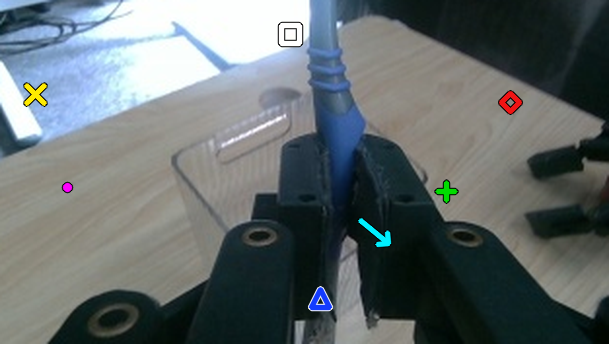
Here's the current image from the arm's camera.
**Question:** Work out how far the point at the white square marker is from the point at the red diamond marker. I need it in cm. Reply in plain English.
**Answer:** The straight-line distance between the point at the white square marker and the point at the red diamond marker is 149.9 centimetres.

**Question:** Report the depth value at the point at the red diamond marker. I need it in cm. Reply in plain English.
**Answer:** The point at the red diamond marker has a depth from the camera of 47.8 centimetres.

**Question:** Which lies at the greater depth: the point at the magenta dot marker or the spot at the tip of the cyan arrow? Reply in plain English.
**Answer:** Of the pair the point at the magenta dot marker and the spot at the tip of the cyan arrow, the one farther out is the point at the magenta dot marker.

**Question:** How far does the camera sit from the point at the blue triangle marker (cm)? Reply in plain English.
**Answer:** In this image, the depth of the point at the blue triangle marker is roughly 8.4 centimetres.

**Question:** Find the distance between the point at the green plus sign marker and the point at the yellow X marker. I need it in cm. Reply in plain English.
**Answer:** The Euclidean distance from the point at the green plus sign marker to the point at the yellow X marker measures 153.3 centimetres.

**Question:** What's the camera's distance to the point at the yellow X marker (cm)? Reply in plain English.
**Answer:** As far as I can tell, the point at the yellow X marker is 144.1 centimetres from the camera.

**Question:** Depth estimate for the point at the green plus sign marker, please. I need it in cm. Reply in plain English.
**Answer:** The estimated depth of the point at the green plus sign marker from the camera is 37.3 centimetres.

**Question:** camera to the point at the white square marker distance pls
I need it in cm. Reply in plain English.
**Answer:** Looking through the camera, the point at the white square marker is about 184.8 centimetres away.

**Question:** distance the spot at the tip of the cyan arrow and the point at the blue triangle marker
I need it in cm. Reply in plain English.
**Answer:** The point at the blue triangle marker lies at a distance from the spot at the tip of the cyan arrow of about 1.8 centimetres.

